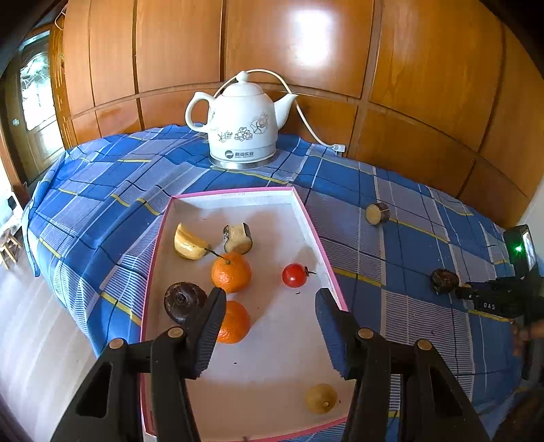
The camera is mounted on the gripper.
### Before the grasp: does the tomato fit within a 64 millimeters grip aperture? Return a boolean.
True

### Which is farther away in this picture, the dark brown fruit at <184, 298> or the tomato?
The tomato

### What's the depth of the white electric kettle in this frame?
339 millimeters

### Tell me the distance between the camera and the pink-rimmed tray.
145 millimeters

